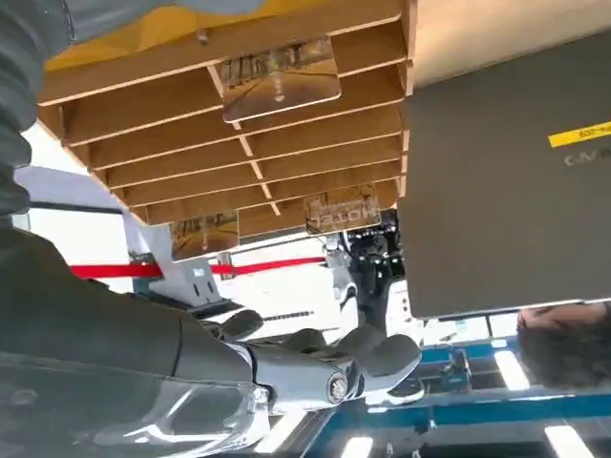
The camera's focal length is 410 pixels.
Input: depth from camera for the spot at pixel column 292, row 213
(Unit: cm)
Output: 33.2 cm.
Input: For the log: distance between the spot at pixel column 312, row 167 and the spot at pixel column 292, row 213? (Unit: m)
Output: 0.058 m.
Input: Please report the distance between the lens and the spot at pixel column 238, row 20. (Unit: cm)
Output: 19.9 cm.
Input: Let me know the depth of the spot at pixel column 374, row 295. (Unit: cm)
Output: 214.3 cm.
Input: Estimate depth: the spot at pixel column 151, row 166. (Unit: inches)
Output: 10.8 in.
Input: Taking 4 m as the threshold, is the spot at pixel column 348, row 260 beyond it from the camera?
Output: No.
